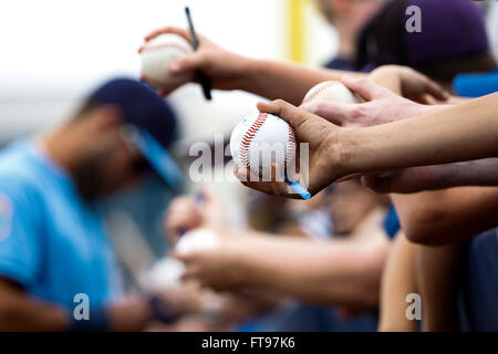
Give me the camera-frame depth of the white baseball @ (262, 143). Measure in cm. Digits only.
118.1
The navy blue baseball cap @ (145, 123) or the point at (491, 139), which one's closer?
point at (491, 139)
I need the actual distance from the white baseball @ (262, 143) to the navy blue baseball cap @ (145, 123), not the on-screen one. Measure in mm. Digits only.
1125
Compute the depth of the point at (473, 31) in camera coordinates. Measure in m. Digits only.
1.506
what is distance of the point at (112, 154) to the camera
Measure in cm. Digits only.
228.2
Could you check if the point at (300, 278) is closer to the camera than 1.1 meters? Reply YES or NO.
NO
